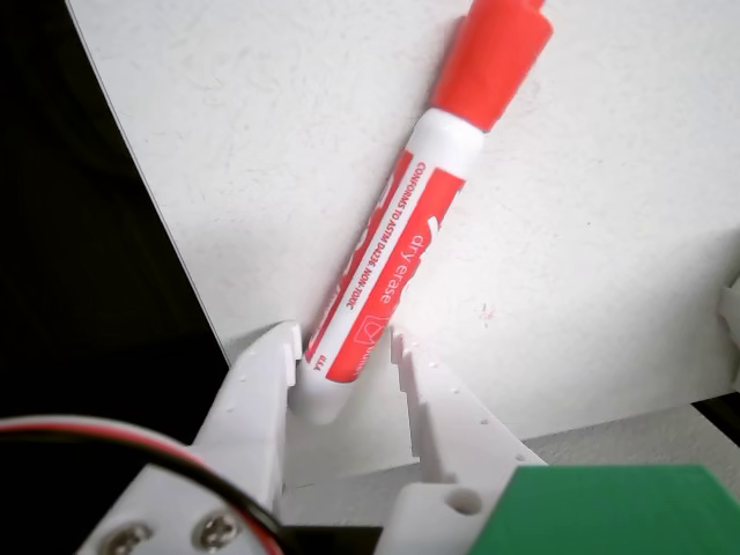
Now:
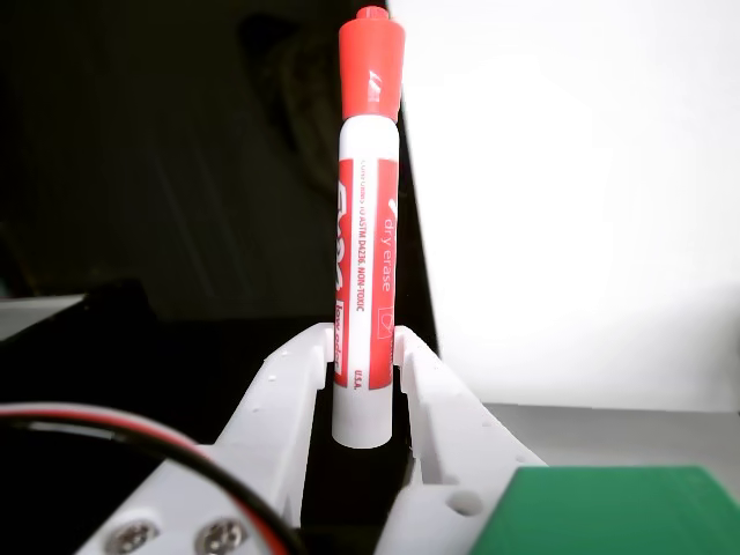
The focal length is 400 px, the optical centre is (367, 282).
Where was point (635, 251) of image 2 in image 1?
[489, 192]
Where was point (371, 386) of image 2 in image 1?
moved
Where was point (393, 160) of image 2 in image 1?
moved
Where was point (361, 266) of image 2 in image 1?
moved
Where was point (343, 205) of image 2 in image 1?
moved
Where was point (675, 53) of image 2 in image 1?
out of view
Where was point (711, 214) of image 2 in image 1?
[589, 114]
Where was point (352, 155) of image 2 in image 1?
moved
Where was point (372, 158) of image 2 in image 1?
moved
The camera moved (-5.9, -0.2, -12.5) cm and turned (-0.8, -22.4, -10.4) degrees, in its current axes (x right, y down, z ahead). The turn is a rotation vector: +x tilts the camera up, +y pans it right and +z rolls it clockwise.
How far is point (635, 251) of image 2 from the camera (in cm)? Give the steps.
In image 1: (489, 192)
Lens distortion: small
With the camera's turn undone = (489, 192) rotated by (0.8, 22.4, 10.4) degrees = (716, 209)
Disparity in x = 716 − 635 = 81 px
Pixels from centre = 716 − 367 = 349 px
Depth = (focal length × move right − pixels from centre × move ahead) / disparity = (400 × (-5.9) − 349 × (-12.5)) / 81 = (-2360 − (-4362.5)) / 81 = 2002.5 / 81 = 24.7 cm
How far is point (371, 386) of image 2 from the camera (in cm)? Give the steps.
In image 1: it moved, so can't triangulate
Estimated depth ≈ 15.1 cm
